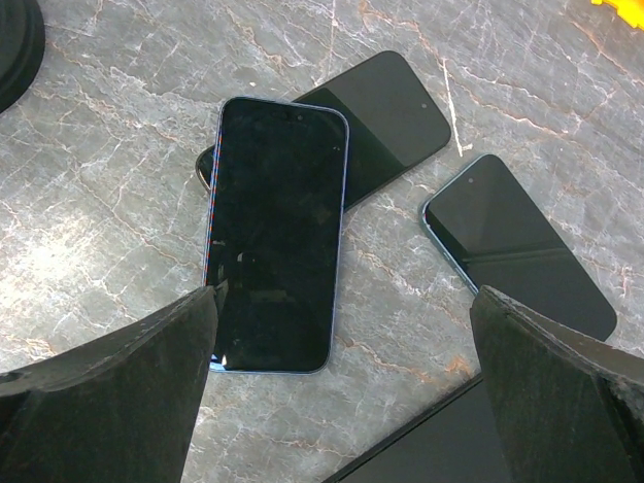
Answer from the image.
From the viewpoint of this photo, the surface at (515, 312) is 110 mm away.
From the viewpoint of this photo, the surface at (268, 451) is 237 mm away.
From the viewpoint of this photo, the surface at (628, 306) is 293 mm away.
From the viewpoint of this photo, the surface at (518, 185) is 278 mm away.
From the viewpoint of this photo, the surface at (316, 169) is 245 mm away.
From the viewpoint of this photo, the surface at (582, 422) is 77 mm away.
